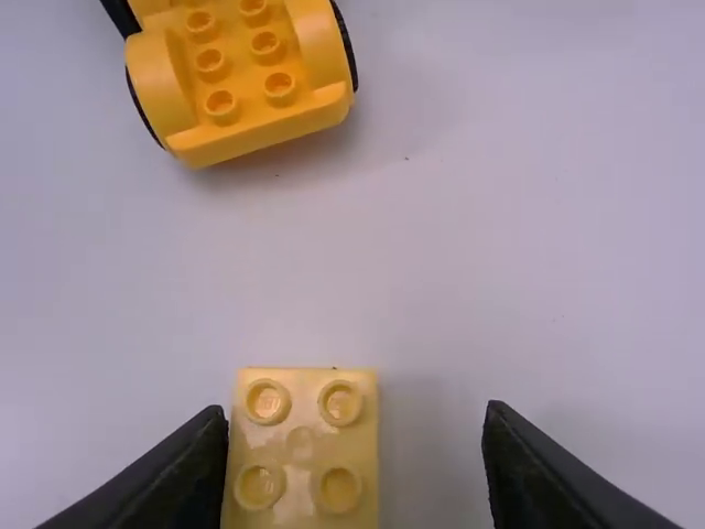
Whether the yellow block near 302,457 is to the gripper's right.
No

